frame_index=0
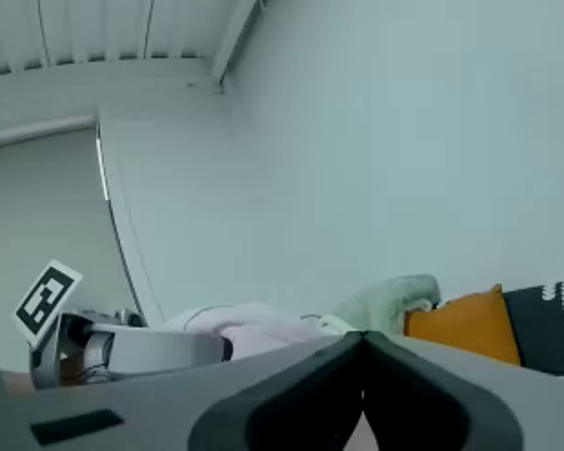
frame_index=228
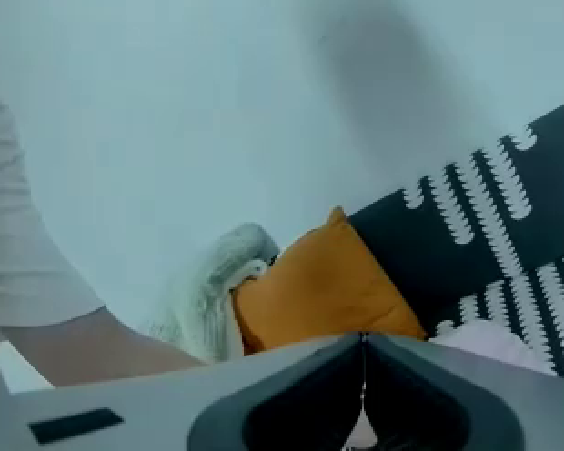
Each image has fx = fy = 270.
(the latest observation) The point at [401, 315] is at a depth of 0.61 m.
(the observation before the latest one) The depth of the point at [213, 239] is 1.93 m.
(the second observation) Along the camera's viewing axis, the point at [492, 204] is 0.45 m out.
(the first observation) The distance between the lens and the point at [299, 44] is 1.46 m.
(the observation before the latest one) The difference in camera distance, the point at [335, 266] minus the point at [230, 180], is -0.51 m.
